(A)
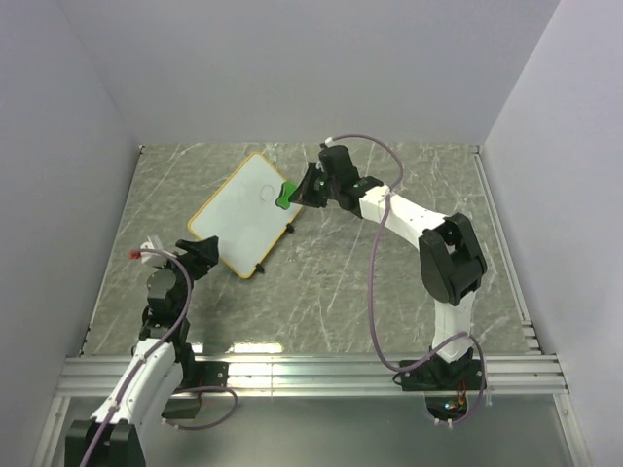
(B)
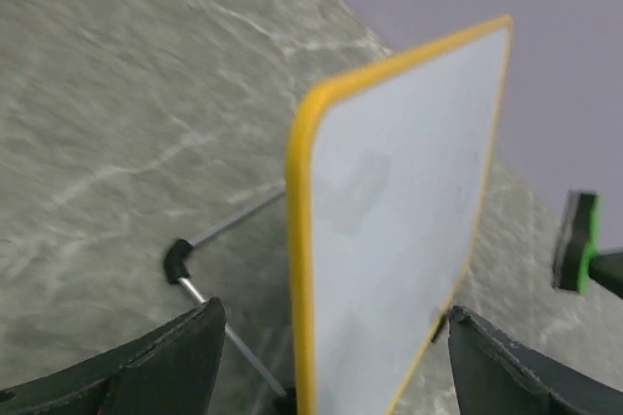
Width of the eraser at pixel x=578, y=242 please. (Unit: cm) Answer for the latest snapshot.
2.5 centimeters

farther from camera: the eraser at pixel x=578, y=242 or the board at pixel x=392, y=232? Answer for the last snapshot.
the eraser

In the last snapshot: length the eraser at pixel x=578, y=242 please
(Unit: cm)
7.2 centimeters

